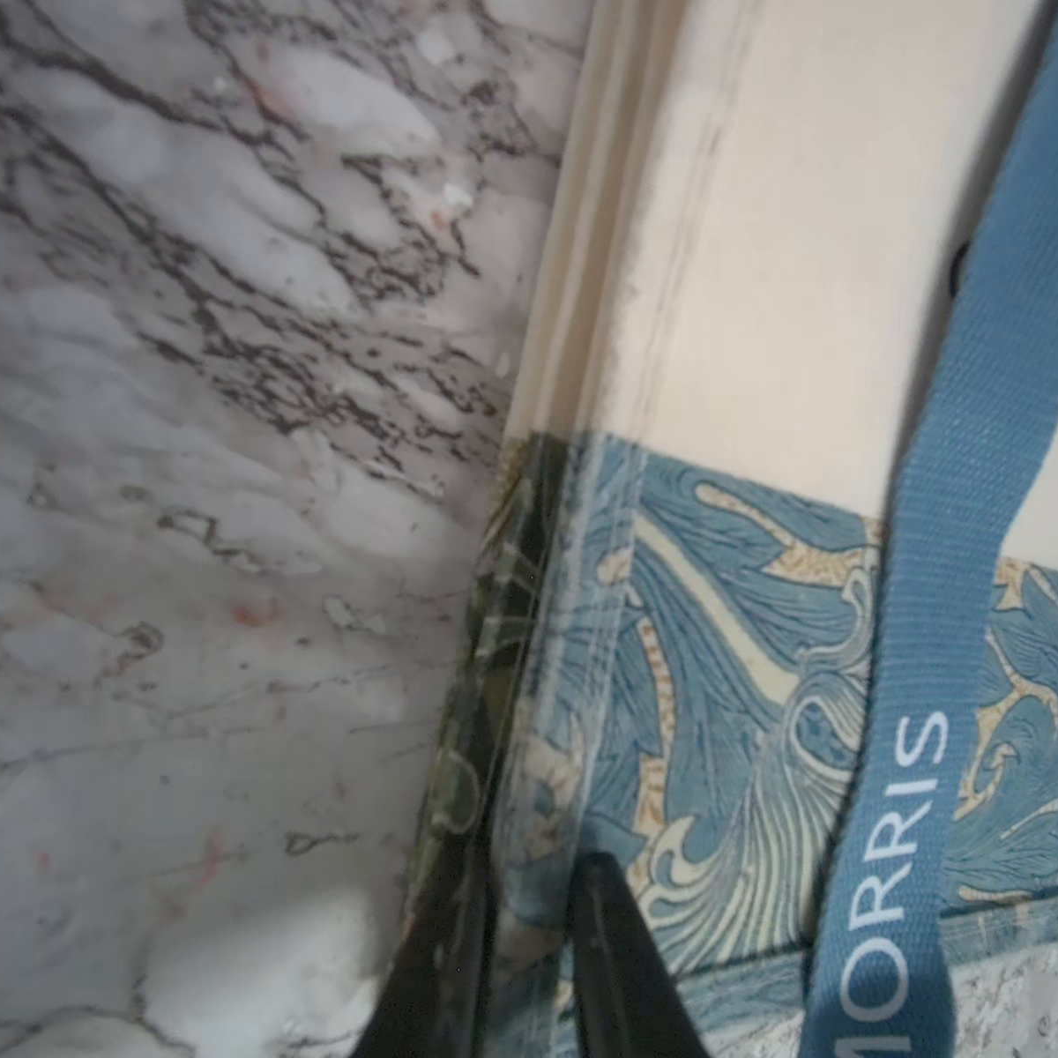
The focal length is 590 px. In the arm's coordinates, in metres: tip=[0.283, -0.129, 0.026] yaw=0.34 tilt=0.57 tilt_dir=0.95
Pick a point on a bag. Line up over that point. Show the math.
Bag: pixel (765, 321)
Spot straight below the gripper: (521, 875)
Error right in the image ≈ 0.041 m
Error up in the image ≈ 0.082 m
Image right, in the arm's axes = (cos(yaw), sin(yaw)) = (cos(0.34), sin(0.34)) = (0.943, 0.333)
Image up, in the arm's axes = (-sin(yaw), cos(yaw)) = (-0.333, 0.943)
Move = error right * image right + error up * image up = 0.041 * (0.943, 0.333) + 0.082 * (-0.333, 0.943) = (0.011, 0.091) m
New position = tip + move = (0.283, -0.129) + (0.011, 0.091) = (0.294, -0.038) m
Distance to move = sqrt(0.011^2 + 0.091^2) = 0.092 m
Lined up before the move (within 0.02 m)? 0.092 >= 0.02, so no
